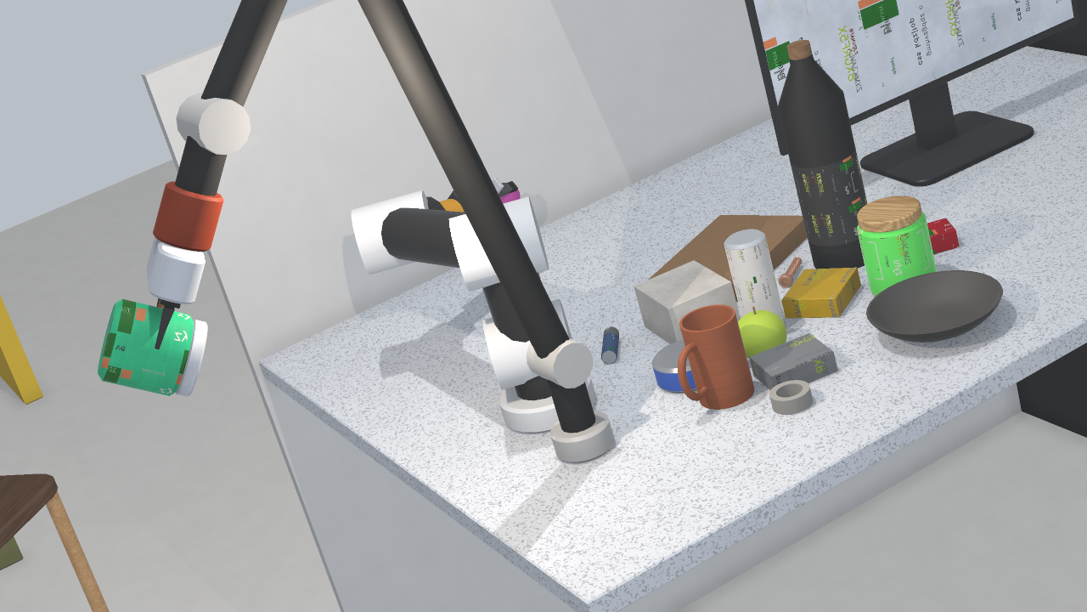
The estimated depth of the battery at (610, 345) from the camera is 2.44 meters.
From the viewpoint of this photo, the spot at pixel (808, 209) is 2.48 meters away.
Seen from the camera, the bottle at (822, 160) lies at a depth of 2.44 meters.
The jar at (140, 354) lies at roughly 1.88 meters from the camera.
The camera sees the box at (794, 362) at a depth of 2.24 meters.
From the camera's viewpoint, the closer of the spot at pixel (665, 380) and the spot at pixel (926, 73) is the spot at pixel (665, 380).
